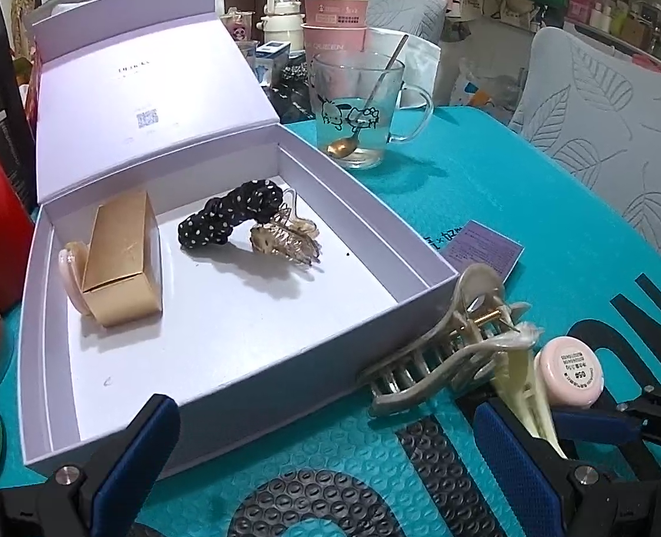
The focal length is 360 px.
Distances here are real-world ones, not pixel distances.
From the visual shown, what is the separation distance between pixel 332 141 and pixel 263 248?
0.15m

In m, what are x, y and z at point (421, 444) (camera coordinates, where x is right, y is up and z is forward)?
(0.047, -0.089, 0.165)

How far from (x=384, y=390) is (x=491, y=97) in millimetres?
2155

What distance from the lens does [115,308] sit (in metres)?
0.20

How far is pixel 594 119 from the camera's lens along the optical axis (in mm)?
398

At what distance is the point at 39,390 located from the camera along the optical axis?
5.11 inches

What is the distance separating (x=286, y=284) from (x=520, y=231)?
21.3cm

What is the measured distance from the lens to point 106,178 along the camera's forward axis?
0.802 feet

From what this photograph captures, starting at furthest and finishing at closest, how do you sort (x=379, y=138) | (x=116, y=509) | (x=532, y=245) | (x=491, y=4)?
(x=491, y=4) → (x=379, y=138) → (x=532, y=245) → (x=116, y=509)

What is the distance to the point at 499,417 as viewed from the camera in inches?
3.58

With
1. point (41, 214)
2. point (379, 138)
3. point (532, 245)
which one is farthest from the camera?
point (379, 138)

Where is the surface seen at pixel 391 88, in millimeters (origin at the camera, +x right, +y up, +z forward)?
(56, 166, 300)

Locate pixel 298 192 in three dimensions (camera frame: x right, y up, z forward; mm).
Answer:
(-27, 66, 310)

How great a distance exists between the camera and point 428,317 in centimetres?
17.6

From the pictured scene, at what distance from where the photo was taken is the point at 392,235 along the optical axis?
0.21 m

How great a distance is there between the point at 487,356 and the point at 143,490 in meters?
0.16

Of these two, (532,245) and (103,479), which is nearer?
(103,479)

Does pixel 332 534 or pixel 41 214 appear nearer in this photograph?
pixel 332 534

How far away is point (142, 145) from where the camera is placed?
0.26 metres

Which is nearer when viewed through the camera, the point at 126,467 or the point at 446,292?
the point at 126,467

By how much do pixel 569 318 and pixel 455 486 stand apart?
0.513 ft

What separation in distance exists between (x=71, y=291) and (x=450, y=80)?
2297mm

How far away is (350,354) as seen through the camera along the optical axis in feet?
0.52
